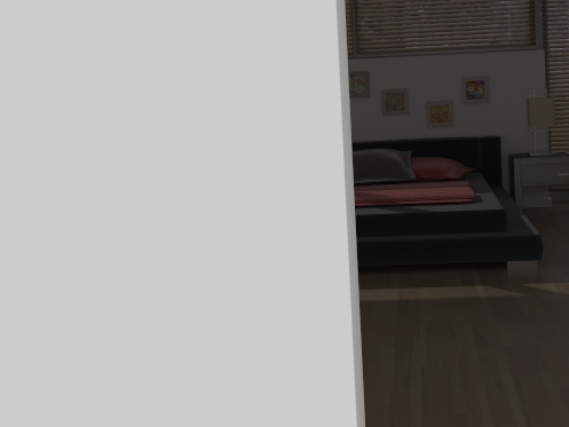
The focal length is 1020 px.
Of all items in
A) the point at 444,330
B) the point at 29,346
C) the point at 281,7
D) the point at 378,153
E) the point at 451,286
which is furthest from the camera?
the point at 378,153

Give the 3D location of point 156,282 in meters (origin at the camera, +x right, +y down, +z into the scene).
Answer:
(-0.20, 0.11, 1.59)

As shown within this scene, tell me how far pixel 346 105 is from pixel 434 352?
2.42m

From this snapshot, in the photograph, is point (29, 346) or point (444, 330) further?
point (444, 330)

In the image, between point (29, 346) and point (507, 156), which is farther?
point (507, 156)

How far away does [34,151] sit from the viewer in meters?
1.59

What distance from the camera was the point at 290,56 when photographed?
4.98ft

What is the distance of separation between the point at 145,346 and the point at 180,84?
0.41m

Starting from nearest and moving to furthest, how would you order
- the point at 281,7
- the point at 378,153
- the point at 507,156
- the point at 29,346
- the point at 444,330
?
1. the point at 281,7
2. the point at 29,346
3. the point at 444,330
4. the point at 378,153
5. the point at 507,156

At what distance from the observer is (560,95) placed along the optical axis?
25.7 feet

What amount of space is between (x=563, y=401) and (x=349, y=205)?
1900mm

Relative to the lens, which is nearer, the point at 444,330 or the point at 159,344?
the point at 159,344

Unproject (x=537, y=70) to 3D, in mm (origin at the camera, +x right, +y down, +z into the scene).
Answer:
(1919, -1085, 7564)

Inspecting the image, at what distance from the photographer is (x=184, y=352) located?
63.0 inches

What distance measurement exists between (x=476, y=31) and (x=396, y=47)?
645mm

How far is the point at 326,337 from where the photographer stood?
5.15 feet

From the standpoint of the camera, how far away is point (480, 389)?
340 cm

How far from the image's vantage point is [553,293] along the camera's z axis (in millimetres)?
4756

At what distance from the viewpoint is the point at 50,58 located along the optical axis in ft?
5.13

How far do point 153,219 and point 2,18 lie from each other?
1.25 feet

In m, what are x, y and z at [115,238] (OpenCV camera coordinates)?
(-0.26, 0.04, 1.59)

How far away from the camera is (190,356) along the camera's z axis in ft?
5.25

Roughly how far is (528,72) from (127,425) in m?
6.46
